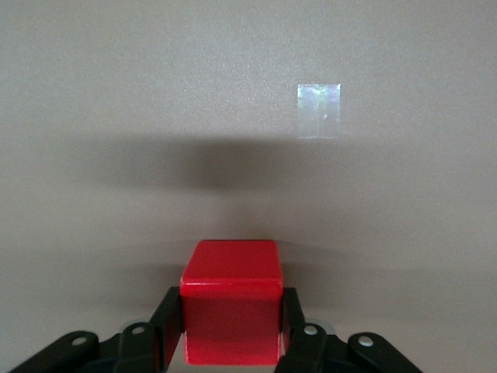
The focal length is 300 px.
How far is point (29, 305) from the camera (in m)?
0.189
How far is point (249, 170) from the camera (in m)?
0.170
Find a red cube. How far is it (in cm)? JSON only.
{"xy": [231, 300], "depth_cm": 14.3}
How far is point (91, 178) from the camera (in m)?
0.170
